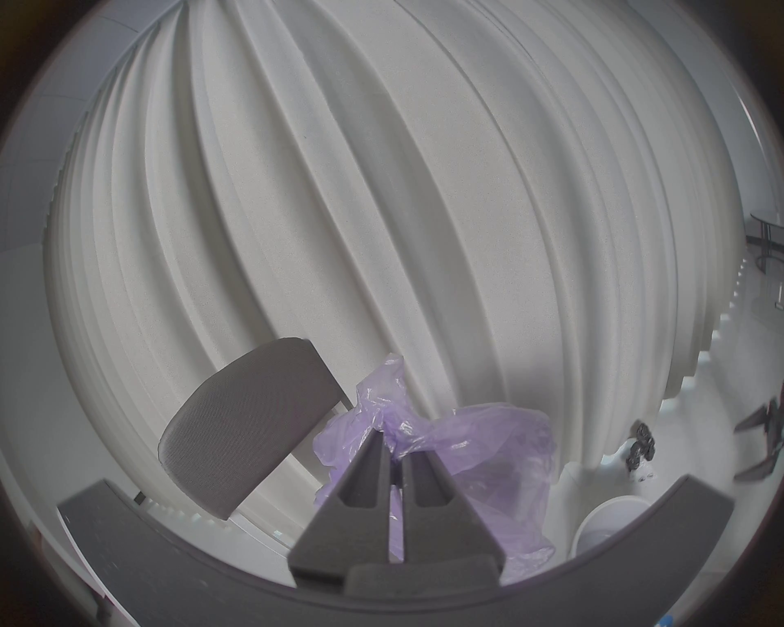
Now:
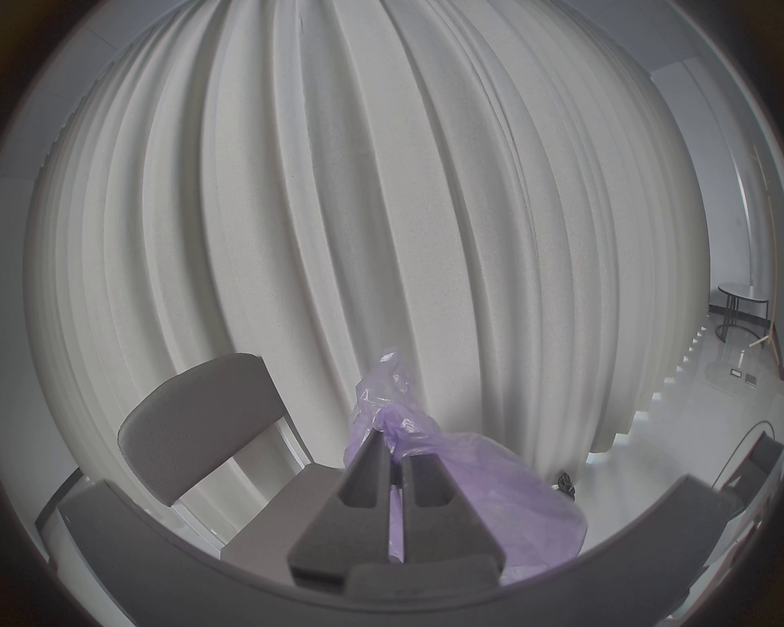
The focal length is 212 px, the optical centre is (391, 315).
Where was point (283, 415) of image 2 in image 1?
[340, 399]
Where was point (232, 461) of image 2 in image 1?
[291, 457]
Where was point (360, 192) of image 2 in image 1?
[388, 131]
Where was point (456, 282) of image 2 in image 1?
[519, 211]
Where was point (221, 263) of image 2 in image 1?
[247, 247]
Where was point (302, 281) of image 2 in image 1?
[339, 245]
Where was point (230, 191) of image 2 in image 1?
[243, 167]
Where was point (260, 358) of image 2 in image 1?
[307, 340]
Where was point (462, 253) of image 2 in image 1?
[520, 176]
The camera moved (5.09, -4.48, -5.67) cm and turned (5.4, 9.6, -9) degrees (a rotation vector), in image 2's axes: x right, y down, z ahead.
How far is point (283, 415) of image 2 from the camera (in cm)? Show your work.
Match in image 1: (340, 399)
Lens distortion: too large to triangulate
Estimated depth ≈ 50.7 cm
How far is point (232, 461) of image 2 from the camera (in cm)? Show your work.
Match in image 1: (291, 457)
Lens distortion: too large to triangulate
Estimated depth ≈ 42.3 cm
